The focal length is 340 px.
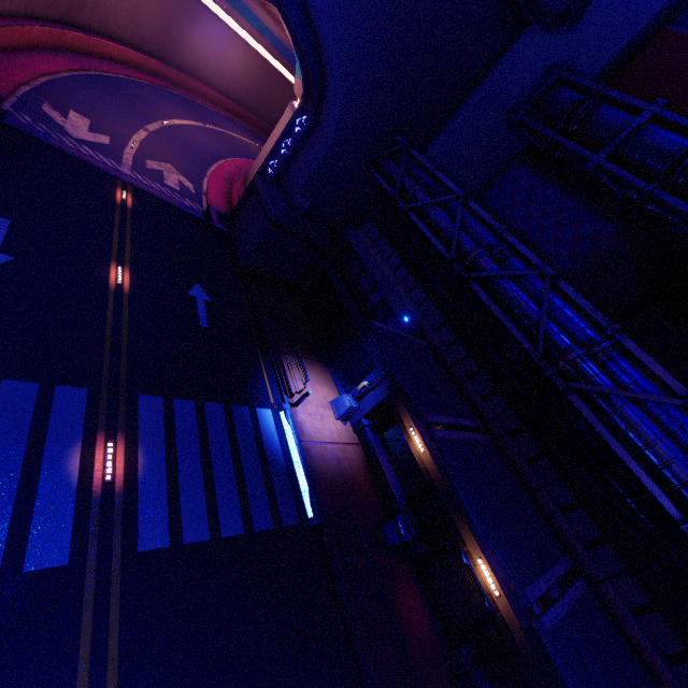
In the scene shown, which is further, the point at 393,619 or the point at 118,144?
the point at 118,144

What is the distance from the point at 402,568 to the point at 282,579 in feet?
17.5

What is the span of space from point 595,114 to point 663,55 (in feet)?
14.2

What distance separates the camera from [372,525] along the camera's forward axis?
13.5 m

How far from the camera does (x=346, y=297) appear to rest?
63.1ft

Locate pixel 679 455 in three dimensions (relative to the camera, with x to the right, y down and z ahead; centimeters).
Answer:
(790, 262, 809)

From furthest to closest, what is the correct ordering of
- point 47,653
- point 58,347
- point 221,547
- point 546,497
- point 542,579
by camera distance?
point 546,497 > point 58,347 > point 221,547 > point 542,579 > point 47,653

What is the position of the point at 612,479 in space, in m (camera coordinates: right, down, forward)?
(7.74, 3.93, 9.93)

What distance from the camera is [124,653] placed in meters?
6.93

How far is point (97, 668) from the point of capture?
21.5ft

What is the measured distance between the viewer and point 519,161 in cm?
1762

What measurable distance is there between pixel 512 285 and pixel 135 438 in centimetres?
1275

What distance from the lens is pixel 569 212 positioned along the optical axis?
608 inches

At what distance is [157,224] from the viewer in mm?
17656

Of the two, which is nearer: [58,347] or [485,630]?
[58,347]

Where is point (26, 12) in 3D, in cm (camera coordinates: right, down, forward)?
(-1840, -1921, 1992)

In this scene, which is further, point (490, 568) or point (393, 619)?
point (490, 568)

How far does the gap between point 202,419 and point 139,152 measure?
19.3m

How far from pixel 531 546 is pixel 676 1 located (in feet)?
74.5

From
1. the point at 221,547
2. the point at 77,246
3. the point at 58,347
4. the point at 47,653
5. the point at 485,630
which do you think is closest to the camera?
the point at 47,653

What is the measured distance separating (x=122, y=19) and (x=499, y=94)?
31211 mm

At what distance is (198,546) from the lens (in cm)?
909

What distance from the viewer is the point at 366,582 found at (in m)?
11.6
